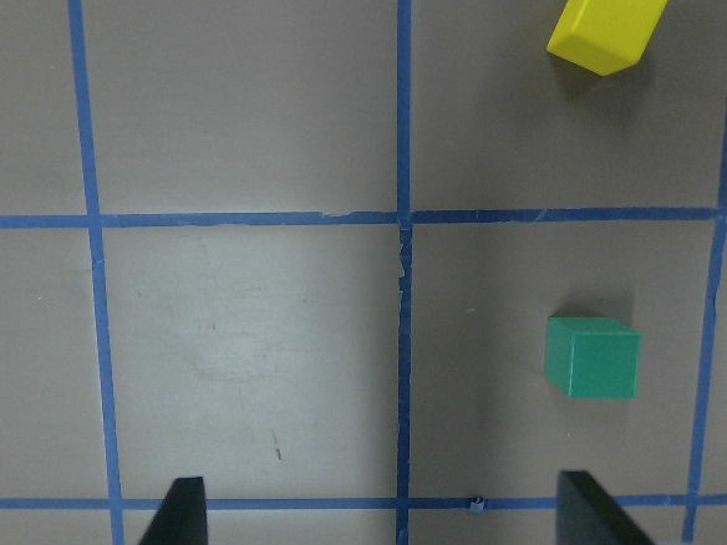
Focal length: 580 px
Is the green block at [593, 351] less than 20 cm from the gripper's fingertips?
nope
